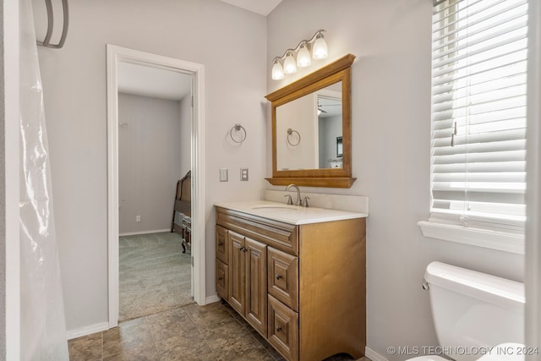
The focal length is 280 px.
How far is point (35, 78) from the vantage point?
1251mm

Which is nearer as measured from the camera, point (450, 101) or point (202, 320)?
point (450, 101)

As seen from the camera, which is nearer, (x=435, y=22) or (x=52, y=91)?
(x=435, y=22)

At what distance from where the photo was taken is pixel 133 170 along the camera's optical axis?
16.1ft

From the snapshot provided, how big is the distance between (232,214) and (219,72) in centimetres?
129

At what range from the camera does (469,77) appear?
1.25m

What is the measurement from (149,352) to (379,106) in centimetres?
209

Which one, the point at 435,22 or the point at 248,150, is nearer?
the point at 435,22

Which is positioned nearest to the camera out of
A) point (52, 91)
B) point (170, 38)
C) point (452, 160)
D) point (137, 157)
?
point (452, 160)

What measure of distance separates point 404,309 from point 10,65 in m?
1.82

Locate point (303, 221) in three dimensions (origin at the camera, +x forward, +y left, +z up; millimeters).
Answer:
(1468, -177, -220)

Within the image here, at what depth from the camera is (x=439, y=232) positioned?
4.33ft

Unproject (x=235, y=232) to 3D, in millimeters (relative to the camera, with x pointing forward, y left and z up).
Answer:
(2113, 268, -394)

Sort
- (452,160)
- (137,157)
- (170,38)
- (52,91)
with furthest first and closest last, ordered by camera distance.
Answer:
(137,157)
(170,38)
(52,91)
(452,160)

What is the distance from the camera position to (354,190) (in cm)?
180

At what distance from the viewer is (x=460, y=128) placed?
1.29 meters

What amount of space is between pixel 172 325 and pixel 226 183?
1206 mm

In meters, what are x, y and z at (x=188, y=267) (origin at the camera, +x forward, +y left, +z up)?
(3.33, 0.99, -1.05)

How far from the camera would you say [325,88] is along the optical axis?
2008mm

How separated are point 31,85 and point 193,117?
1.30 meters

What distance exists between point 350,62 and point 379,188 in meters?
0.83

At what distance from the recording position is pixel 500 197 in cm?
115

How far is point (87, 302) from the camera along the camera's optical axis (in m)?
1.98
